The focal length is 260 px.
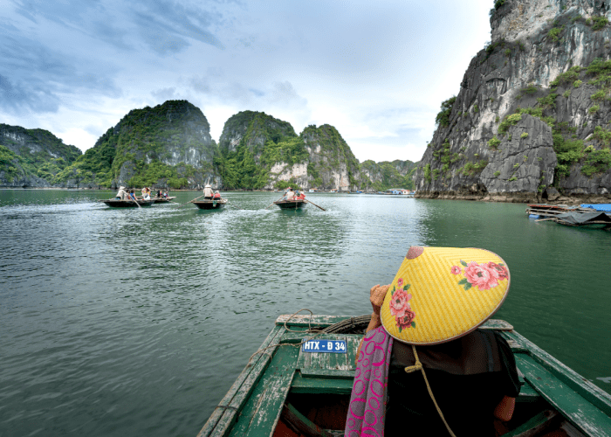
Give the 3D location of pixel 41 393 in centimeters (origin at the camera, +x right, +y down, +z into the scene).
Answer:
(-355, 235, 354)

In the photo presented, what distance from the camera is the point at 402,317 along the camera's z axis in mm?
1479

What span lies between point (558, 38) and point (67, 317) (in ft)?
243

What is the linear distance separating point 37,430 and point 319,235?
12.8 meters

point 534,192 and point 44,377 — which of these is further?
point 534,192

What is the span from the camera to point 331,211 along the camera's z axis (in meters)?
31.4

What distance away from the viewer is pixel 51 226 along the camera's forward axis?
16.2 meters

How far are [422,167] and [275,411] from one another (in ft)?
247

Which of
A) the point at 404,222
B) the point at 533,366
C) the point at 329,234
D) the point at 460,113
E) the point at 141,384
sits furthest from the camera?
the point at 460,113

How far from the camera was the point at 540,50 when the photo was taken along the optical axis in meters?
49.3

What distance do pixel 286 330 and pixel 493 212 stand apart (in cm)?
3244

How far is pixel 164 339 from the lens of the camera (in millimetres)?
4754

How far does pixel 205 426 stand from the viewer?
1810 millimetres

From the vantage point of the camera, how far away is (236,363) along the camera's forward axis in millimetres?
4176

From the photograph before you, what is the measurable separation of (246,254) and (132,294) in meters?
4.60

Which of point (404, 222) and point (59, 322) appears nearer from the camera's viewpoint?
point (59, 322)

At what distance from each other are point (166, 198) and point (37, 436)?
1537 inches

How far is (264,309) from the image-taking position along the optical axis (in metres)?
5.95

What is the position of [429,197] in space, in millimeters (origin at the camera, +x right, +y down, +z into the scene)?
(31461, -5447, 67125)

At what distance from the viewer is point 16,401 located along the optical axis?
3396mm

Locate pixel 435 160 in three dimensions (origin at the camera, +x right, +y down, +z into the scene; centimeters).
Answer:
(3188, -1418, 6438)

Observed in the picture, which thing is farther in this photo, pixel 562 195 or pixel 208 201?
pixel 562 195

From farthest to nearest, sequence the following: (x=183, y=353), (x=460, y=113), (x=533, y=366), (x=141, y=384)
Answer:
(x=460, y=113) > (x=183, y=353) > (x=141, y=384) > (x=533, y=366)
